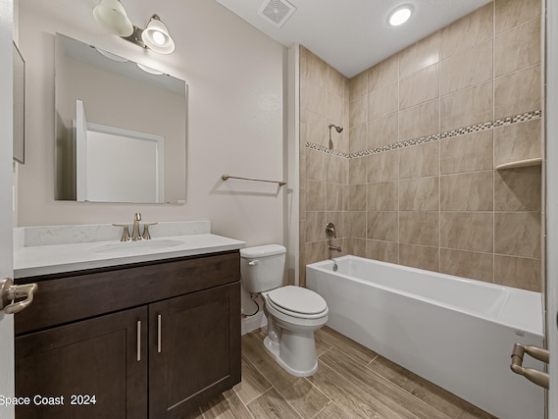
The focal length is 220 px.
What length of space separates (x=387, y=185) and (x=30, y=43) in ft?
8.95

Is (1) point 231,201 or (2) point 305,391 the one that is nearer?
(2) point 305,391

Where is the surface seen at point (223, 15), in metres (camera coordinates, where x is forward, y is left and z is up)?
(1.70, 0.44, 1.52)

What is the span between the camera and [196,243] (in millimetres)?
1220

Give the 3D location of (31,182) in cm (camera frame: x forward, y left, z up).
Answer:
(106, 124, 14)

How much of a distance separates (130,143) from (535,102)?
8.76ft

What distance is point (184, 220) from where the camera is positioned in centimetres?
153

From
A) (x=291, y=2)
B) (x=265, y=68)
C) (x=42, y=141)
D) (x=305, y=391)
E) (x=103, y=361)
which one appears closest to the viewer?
(x=103, y=361)

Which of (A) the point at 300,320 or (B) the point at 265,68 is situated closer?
(A) the point at 300,320

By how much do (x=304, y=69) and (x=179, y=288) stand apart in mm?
2176

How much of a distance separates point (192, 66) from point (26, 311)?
1.64m

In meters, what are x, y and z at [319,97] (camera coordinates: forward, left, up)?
(2.27, -0.41, 1.15)

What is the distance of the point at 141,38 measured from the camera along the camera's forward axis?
1337mm

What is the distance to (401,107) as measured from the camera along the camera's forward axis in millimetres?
2178

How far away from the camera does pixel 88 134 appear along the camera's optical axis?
47.8 inches

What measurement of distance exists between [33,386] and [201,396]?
26.5 inches

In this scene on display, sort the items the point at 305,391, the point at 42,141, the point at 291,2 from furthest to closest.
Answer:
the point at 291,2
the point at 305,391
the point at 42,141

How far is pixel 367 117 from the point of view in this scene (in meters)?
2.45

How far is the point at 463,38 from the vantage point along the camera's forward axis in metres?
1.81

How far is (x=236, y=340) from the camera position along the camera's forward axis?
1.22 metres

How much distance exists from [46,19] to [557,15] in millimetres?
1915

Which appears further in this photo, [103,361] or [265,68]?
[265,68]

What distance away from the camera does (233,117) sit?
1.78 meters
